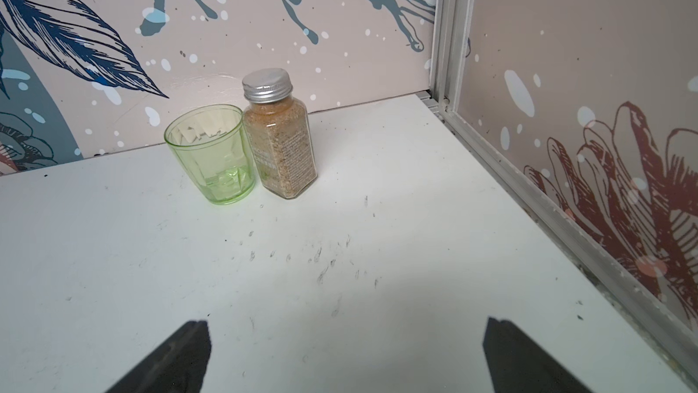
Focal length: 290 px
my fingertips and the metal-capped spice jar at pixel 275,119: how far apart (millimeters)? 199 mm, roughly.
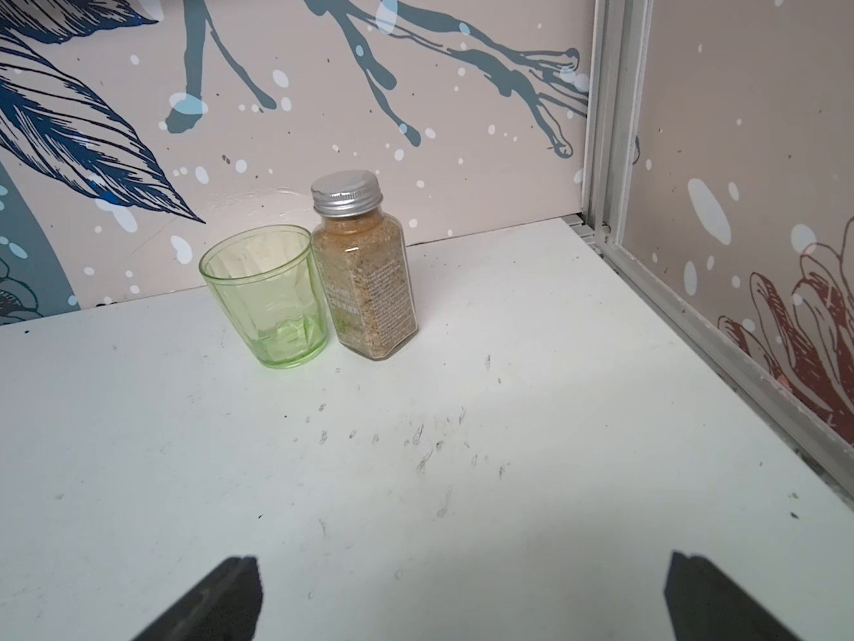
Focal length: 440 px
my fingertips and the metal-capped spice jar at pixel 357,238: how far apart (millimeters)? 214 mm, roughly.
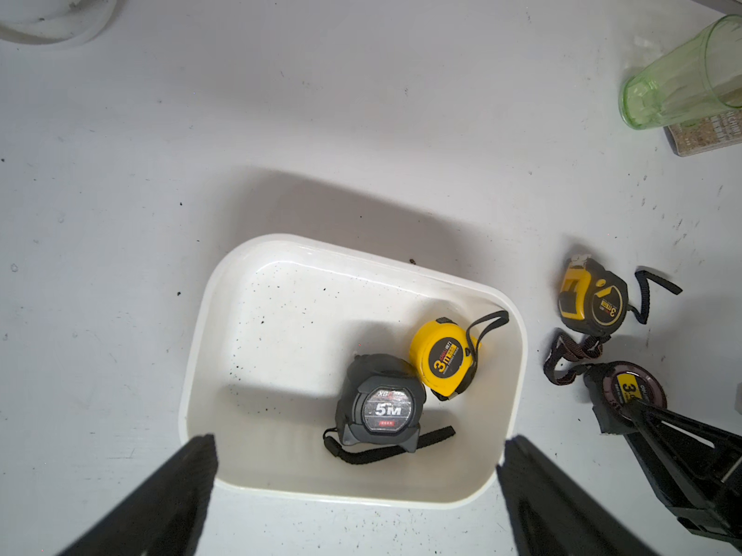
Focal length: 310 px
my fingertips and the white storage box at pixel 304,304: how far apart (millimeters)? 187 mm, roughly.
